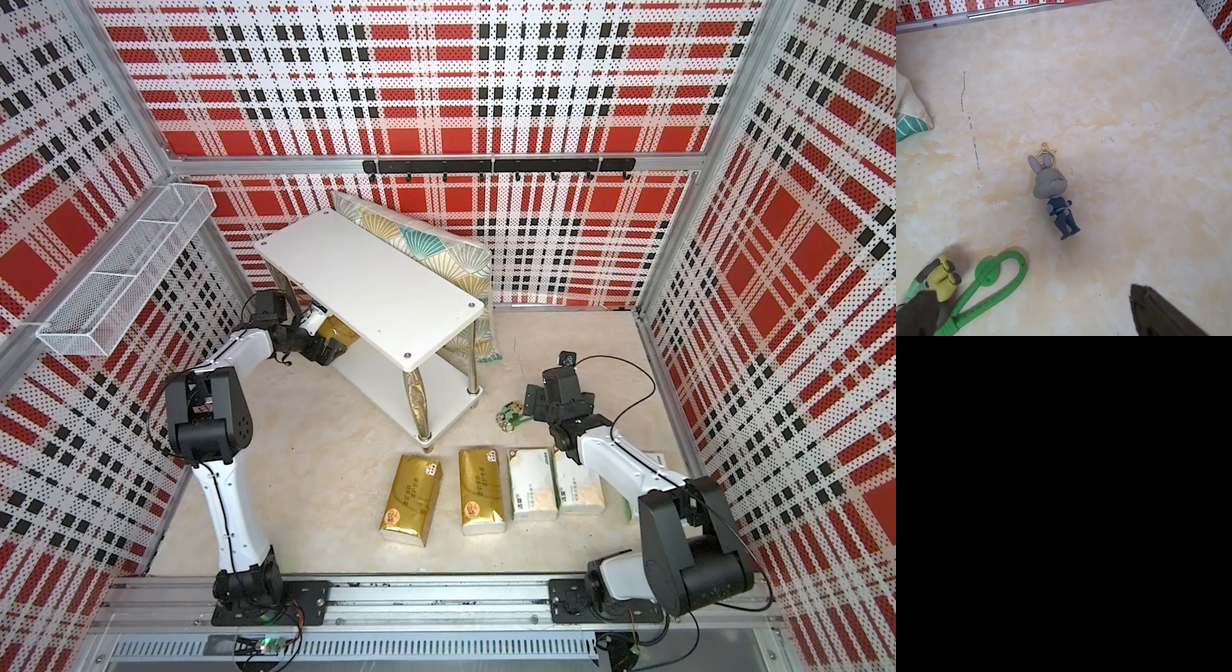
Operator: Is the grey rabbit charm at (1050, 189) right of the gripper or left of it?
Robot: right
Operator: Is the green keychain at (1000, 277) right of the gripper or left of it?
Robot: left
Operator: From the tips of the fingers, how far forward along the approach axis is the green keychain at (1000, 277), in cm? Digits only.
Robot: 7.8
Operator: Forward gap along the gripper's axis between gripper tips and the grey rabbit charm at (1050, 189), in cm? Digits only.
Robot: 11.6
